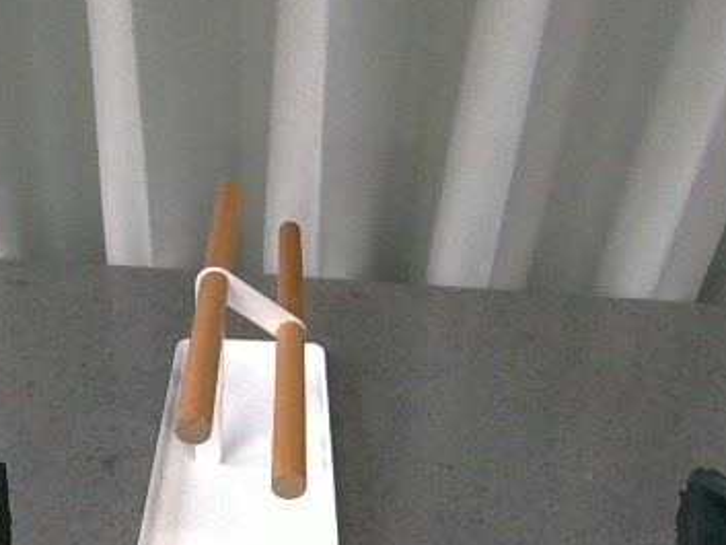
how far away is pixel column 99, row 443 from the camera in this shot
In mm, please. about 501 mm
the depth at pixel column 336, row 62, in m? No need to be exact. about 0.61 m
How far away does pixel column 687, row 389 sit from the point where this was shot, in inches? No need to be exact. about 25 in
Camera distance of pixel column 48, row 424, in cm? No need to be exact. about 51 cm
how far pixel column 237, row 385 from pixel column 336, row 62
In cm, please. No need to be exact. about 25 cm
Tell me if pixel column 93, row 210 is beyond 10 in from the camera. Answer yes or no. yes
